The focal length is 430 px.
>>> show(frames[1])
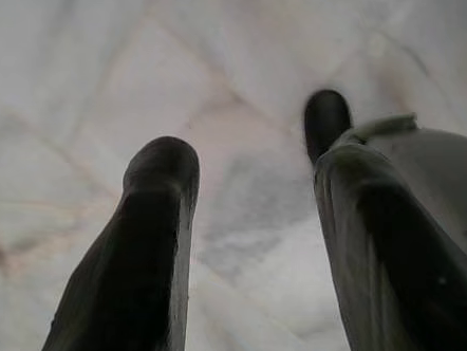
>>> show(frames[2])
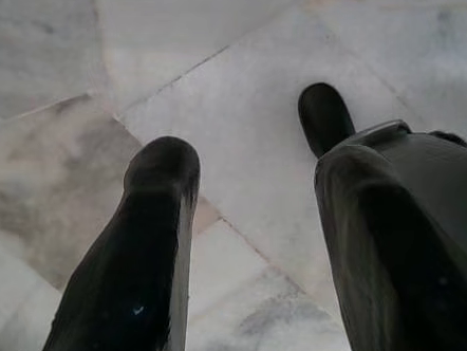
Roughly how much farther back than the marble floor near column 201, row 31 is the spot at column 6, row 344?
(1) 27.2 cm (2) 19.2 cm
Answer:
2
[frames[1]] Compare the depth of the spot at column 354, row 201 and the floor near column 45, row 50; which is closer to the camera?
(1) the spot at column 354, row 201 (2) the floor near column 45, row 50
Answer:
1
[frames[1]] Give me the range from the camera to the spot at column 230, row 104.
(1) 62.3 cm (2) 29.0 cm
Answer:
1
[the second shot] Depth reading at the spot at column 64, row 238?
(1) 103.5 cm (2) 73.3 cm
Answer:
2
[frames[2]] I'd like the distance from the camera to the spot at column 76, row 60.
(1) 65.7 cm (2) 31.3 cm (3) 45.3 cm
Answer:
1
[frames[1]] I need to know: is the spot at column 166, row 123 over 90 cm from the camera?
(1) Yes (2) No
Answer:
2
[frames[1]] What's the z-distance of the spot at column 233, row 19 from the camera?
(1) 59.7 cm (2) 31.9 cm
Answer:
1
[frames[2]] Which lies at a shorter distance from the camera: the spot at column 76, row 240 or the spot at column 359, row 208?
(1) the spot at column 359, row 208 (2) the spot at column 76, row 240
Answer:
1
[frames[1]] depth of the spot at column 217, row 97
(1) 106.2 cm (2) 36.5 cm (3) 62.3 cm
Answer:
3
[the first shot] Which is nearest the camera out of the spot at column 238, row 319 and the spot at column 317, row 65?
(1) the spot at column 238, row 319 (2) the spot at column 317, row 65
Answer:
2
